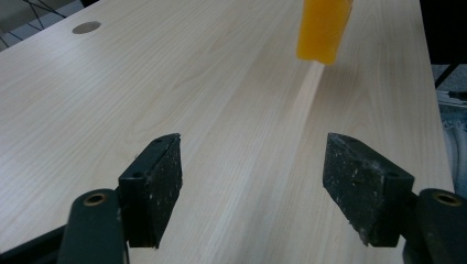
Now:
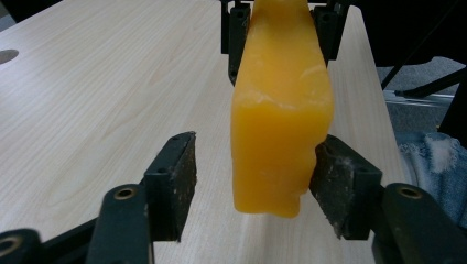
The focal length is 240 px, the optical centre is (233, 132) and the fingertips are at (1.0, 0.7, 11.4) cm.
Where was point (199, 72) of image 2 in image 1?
[254, 43]
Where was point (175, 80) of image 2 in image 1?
[233, 49]
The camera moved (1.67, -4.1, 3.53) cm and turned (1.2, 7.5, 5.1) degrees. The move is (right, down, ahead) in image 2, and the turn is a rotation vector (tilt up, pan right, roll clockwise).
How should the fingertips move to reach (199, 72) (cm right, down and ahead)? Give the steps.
Match in image 1: (254, 43)
Lens distortion: small
Without the rotation = (254, 43) rotated by (-1.2, -7.5, -5.1) degrees = (215, 49)
Parallax in y = 49 − 72 = -23 px
Pixels from centre = 49 − 132 = -83 px
Depth = (focal length × move down − pixels from centre × move ahead) ÷ parallax = (240 × (-4.1) − (-83) × 3.53) ÷ (-23) = (-984 − (-292.99)) ÷ (-23) = -691.01 ÷ (-23) = 30.0 cm
Right of the camera = (x − centre x) × depth ÷ focal length = (199 − 233) × 30.0 ÷ 240 = -4.2 cm
Down from the camera = (y − centre y) × depth ÷ focal length = (72 − 132) × 30.0 ÷ 240 = -7.5 cm
Offset = (right, down, depth) − fingertips = (-4.2, -7.5, 30.0) − (1.0, 0.7, 11.4) = (-5.2, -8.2, 18.6) cm
Between the fingers? no
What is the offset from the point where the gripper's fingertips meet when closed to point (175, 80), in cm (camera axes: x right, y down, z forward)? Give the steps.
Match in image 1: (233, 49)
Lens distortion: small
Without the rotation = (233, 49) rotated by (-1.2, -7.5, -5.1) degrees = (194, 55)
Parallax in y = 55 − 80 = -25 px
Pixels from centre = 55 − 132 = -77 px
Depth = (focal length × move down − pixels from centre × move ahead) ÷ parallax = (240 × (-4.1) − (-77) × 3.53) ÷ (-25) = (-984 − (-271.81)) ÷ (-25) = -712.19 ÷ (-25) = 28.5 cm
Right of the camera = (x − centre x) × depth ÷ focal length = (175 − 233) × 28.5 ÷ 240 = -6.9 cm
Down from the camera = (y − centre y) × depth ÷ focal length = (80 − 132) × 28.5 ÷ 240 = -6.2 cm
Offset = (right, down, depth) − fingertips = (-6.9, -6.2, 28.5) − (1.0, 0.7, 11.4) = (-7.9, -6.9, 17.1) cm
Between the fingers? no
